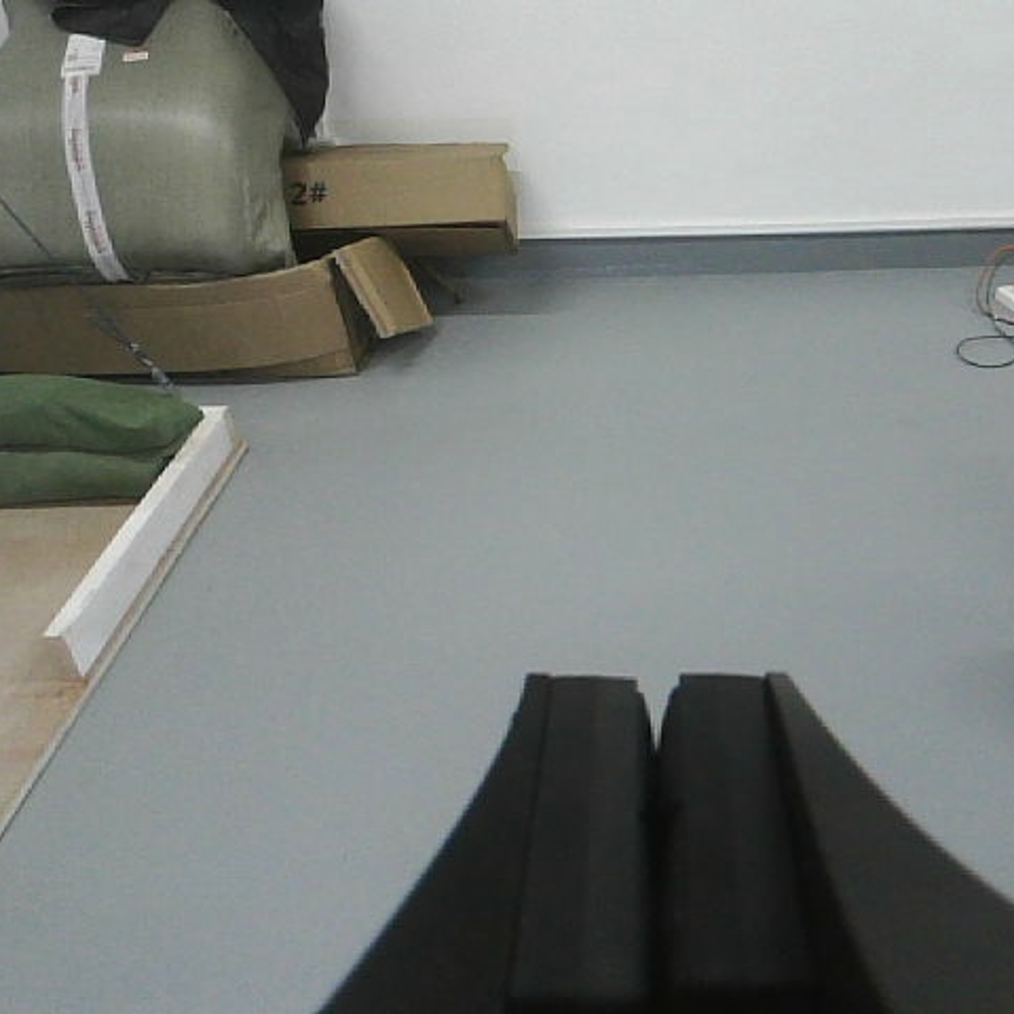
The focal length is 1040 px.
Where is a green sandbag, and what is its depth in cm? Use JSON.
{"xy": [30, 410], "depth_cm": 176.0}
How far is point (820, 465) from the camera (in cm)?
191.4
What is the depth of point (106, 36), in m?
2.10
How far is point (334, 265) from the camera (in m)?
2.19
